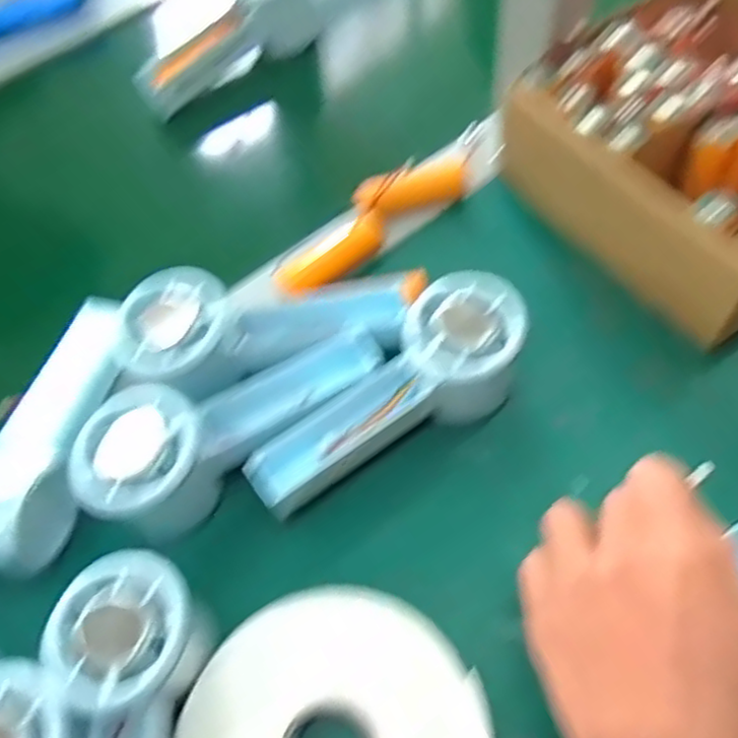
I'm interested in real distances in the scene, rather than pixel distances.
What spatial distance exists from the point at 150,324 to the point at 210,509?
3.97 inches

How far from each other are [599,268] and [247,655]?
294 mm

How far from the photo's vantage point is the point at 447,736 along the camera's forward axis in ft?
0.968

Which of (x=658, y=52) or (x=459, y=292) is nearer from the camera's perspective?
(x=459, y=292)

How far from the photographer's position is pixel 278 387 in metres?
0.373

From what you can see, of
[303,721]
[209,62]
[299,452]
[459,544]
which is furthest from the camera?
[209,62]

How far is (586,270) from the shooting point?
0.428 m

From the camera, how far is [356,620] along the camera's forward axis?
314mm

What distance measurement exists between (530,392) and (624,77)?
192 millimetres

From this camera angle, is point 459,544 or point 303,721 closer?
point 303,721

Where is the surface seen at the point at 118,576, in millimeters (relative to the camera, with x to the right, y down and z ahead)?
(-106, 87, 296)

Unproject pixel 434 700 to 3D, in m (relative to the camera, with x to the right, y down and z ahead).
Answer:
(0.028, 0.143, 0.301)

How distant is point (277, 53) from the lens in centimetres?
56.3

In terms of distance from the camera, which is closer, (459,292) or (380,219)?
(459,292)

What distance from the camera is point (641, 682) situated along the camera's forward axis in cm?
23.3

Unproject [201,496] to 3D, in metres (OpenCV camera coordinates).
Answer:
(-0.087, 0.067, 0.366)

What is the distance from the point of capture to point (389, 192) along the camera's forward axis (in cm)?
43.9

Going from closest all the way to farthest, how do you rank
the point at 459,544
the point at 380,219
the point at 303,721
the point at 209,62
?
the point at 303,721 → the point at 459,544 → the point at 380,219 → the point at 209,62

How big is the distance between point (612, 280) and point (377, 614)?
0.797 ft

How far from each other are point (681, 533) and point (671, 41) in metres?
0.310

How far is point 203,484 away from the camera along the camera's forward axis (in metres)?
0.364

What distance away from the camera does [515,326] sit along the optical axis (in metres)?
0.343

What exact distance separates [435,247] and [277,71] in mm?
237
